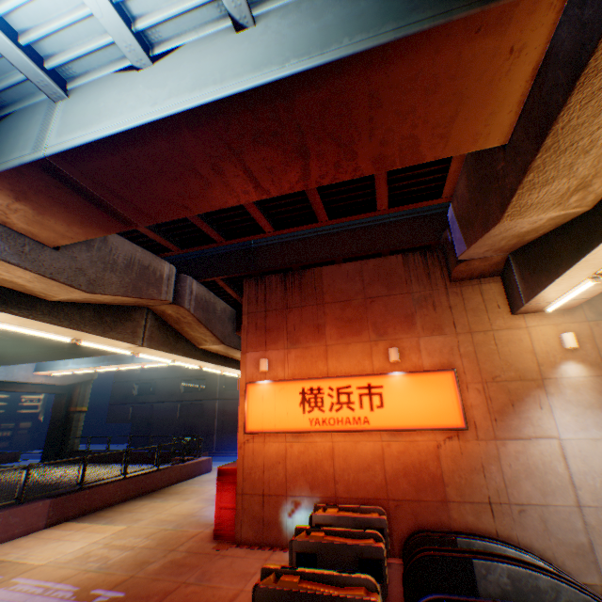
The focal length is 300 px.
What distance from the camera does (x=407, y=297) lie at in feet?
33.2

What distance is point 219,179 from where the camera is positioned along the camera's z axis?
5.42 meters

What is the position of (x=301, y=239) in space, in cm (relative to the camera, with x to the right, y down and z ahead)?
(2, -249, 1215)

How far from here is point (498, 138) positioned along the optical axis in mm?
4797

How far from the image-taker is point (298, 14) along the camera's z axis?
13.5 feet

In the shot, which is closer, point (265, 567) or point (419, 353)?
point (265, 567)

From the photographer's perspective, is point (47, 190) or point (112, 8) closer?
point (112, 8)

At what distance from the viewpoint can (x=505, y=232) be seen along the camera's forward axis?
626 centimetres

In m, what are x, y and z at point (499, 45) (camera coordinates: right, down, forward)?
(2.34, -3.02, 3.55)

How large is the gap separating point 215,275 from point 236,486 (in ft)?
25.9

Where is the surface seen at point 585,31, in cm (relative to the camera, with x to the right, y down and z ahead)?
(276, -262, 292)

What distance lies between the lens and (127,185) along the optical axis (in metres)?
5.50

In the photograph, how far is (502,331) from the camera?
29.5ft

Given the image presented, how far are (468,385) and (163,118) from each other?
964 cm

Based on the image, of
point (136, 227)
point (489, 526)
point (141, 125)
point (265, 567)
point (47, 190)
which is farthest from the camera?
point (489, 526)

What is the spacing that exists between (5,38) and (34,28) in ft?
1.48

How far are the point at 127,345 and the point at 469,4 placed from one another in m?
12.4

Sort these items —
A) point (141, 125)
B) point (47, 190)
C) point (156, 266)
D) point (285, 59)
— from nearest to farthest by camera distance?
point (285, 59) < point (141, 125) < point (47, 190) < point (156, 266)

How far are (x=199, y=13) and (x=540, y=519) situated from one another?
12530 mm

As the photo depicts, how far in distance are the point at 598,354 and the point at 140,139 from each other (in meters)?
11.8

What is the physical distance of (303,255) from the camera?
11.9 metres

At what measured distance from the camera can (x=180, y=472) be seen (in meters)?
18.0

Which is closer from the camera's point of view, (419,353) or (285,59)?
(285,59)
